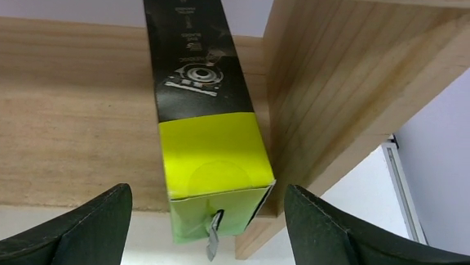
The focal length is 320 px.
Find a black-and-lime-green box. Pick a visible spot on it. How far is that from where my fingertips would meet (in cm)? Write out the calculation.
Where the fingertips would meet: pixel (201, 185), depth ≈ 14.9 cm
Black-and-lime-green box: pixel (218, 168), depth ≈ 16.1 cm
Forward = object depth − fingertip depth = 16.1 − 14.9 = 1.2 cm
Right of the fingertips ≈ 0.8 cm
Down from the fingertips ≈ -0.7 cm
Total distance = √(forward² + right² + down²) = √(1.2² + 0.8² + (-0.7)²) = 1.6 cm
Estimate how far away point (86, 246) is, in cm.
9.6
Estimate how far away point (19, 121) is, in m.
0.276
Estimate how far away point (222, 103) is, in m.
0.180
